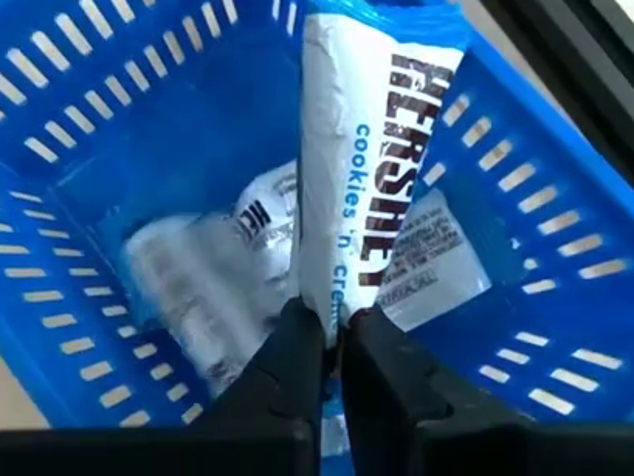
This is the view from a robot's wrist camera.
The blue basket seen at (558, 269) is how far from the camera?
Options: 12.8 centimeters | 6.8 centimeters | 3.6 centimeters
12.8 centimeters

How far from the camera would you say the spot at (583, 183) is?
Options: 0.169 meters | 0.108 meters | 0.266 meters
0.108 meters

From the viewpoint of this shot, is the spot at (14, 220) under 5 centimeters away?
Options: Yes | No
No

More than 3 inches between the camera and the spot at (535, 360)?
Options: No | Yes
Yes

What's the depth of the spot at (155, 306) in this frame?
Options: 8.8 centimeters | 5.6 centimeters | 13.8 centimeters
13.8 centimeters

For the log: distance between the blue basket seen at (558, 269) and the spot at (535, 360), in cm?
2.3 centimeters

